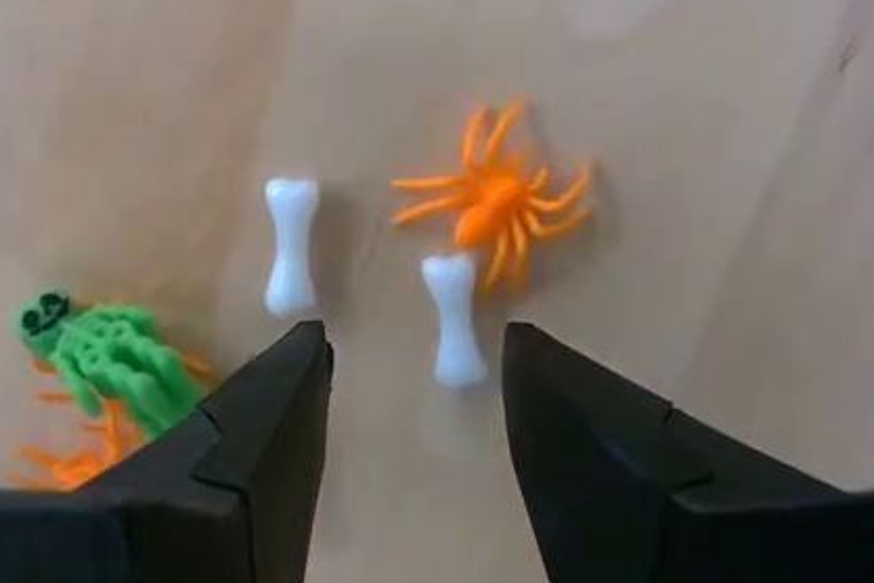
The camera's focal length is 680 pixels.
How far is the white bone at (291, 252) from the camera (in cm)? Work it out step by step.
True span ≈ 2.5 cm
Endpoints: (291, 179), (291, 313)
Apparent span = 313 − 179 = 134 px
Depth = focal length × true span ÷ apparent span = 680 × 2.5 ÷ 134 = 12.7 cm
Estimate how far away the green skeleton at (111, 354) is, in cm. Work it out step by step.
True span ≈ 1.9 cm
Endpoints: (71, 393), (152, 316)
Apparent span = √((152 − 71)² + (393 − 316)²) = 112 px
Depth = focal length × true span ÷ apparent span = 680 × 1.9 ÷ 112 = 11.5 cm
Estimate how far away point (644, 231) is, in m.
0.119
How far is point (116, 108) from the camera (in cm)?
12.2
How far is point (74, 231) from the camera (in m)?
0.128
